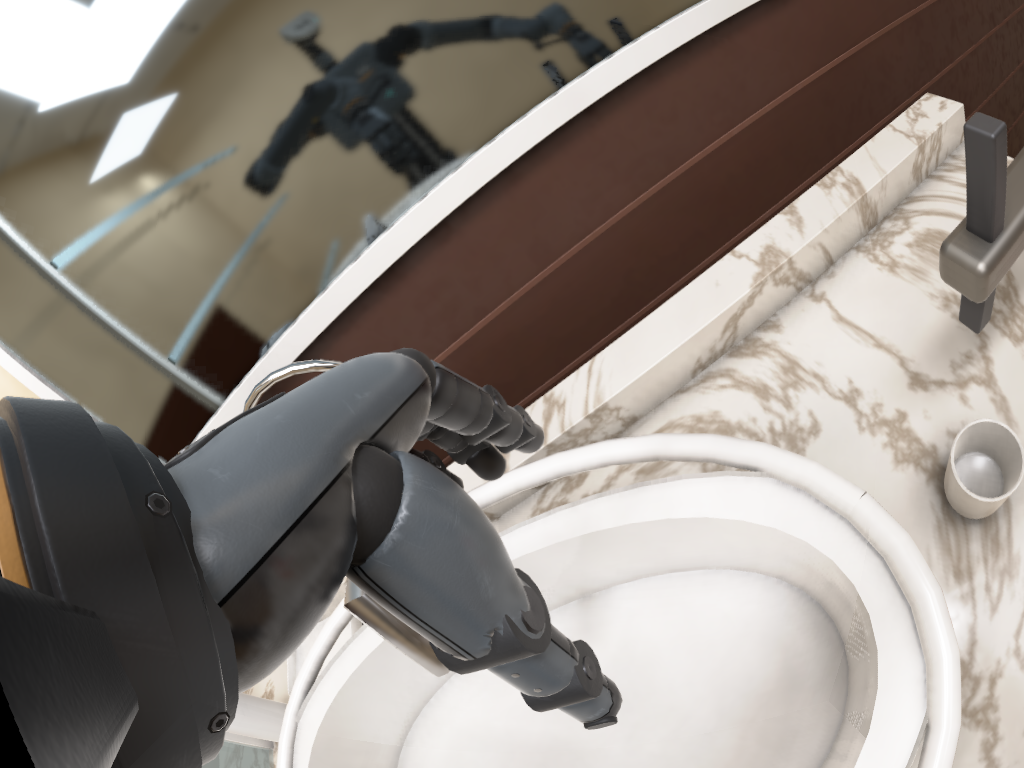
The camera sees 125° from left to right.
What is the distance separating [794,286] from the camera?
469 millimetres

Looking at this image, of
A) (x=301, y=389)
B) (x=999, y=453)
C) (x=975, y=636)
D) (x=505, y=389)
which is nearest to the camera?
(x=301, y=389)

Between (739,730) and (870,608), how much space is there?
16.7 cm

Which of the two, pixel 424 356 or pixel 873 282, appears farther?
pixel 873 282

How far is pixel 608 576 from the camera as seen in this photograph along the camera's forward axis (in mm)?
384

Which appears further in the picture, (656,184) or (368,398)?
(656,184)

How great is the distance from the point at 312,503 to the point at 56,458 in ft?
0.129

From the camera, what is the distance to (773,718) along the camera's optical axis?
24.9cm

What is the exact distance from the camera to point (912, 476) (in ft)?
0.981

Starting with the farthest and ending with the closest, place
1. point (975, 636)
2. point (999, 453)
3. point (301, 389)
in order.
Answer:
point (999, 453) > point (975, 636) > point (301, 389)

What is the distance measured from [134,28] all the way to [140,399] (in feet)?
1.669

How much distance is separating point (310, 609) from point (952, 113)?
81.6 centimetres

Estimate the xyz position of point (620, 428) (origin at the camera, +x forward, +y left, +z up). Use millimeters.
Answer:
(530, -125, -51)

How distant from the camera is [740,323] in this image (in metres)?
0.481

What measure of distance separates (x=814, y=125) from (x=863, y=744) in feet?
2.595

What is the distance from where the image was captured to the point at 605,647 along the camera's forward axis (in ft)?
1.213

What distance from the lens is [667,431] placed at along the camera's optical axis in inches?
19.59

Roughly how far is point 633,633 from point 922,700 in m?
0.262

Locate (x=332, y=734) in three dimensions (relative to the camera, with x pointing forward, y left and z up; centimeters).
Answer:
(35.8, 18.2, -35.5)

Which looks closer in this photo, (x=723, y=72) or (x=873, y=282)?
(x=873, y=282)

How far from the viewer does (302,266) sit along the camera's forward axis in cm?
51.7

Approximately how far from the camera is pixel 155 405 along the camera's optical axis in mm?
561

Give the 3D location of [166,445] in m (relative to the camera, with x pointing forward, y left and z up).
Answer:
(0.605, 0.554, -0.099)
